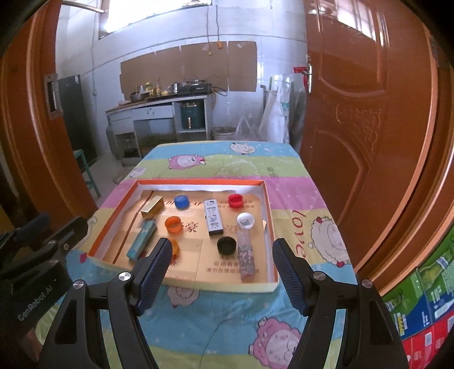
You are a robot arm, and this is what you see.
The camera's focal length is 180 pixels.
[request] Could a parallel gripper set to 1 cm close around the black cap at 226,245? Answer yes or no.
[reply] no
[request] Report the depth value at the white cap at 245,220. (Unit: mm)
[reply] about 302 mm
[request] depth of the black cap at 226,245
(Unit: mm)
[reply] about 261 mm
